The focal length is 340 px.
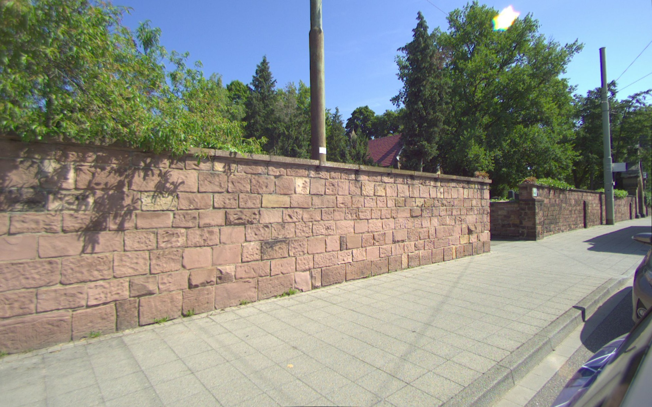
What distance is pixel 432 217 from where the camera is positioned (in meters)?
7.44

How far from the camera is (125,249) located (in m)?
3.58

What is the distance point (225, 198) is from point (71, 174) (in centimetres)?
160

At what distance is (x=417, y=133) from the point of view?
1846cm

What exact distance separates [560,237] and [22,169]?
1549 cm

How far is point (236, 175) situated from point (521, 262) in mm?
6663

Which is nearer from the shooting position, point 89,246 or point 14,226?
point 14,226

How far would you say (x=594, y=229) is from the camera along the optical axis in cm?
1614

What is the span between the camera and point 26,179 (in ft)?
10.1

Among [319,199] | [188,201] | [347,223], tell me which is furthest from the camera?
[347,223]

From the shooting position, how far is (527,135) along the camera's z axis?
92.1ft

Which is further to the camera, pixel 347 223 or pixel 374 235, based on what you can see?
pixel 374 235

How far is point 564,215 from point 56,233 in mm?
17892

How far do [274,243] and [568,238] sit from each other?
12.7 m

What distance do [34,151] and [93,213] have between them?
28.5 inches

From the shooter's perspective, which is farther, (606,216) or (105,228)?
(606,216)

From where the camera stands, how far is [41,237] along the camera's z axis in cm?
314

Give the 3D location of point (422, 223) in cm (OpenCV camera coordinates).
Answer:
(217, 49, 722)

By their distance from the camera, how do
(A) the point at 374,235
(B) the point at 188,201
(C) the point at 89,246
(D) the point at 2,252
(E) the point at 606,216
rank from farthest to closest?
(E) the point at 606,216, (A) the point at 374,235, (B) the point at 188,201, (C) the point at 89,246, (D) the point at 2,252

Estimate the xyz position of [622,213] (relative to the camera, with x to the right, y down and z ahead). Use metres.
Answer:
(21.37, 0.95, 23.93)

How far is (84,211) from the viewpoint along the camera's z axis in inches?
131

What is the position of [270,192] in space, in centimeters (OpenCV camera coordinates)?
(-72, -10, 474)

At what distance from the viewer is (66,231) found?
326cm
